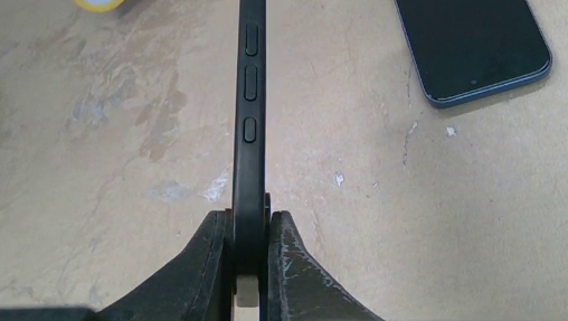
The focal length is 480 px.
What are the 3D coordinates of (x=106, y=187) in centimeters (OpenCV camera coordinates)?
(-13.7, 2.0, 36.9)

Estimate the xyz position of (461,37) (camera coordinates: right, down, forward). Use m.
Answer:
(0.105, -0.073, 0.283)

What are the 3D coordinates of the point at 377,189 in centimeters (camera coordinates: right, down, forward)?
(5.5, 1.7, 28.5)

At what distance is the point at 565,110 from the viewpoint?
25.7cm

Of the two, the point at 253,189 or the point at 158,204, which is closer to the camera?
the point at 253,189

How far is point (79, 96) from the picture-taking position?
1.358 feet

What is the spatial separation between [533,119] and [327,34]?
14.4 centimetres

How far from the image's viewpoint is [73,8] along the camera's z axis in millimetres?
459

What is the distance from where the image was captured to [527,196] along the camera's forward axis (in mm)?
252

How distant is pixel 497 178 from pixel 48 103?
1.226 feet

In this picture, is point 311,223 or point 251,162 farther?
point 311,223

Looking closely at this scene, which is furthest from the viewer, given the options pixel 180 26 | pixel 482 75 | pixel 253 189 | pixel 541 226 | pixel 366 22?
pixel 180 26

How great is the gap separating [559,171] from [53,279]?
13.64 inches

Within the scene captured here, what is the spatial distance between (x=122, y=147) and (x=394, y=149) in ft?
0.693

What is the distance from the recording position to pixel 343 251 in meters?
0.282

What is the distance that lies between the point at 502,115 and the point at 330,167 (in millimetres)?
104

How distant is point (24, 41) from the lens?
1.554ft

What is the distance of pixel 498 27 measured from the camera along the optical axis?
10.88 inches

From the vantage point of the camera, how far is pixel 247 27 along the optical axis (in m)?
0.130

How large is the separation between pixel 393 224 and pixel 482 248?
0.048 metres

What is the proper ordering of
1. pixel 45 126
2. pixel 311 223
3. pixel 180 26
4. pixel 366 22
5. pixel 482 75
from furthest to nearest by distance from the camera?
pixel 45 126 → pixel 180 26 → pixel 366 22 → pixel 311 223 → pixel 482 75

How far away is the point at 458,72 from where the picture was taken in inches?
10.87

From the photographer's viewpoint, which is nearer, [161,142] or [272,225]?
[272,225]
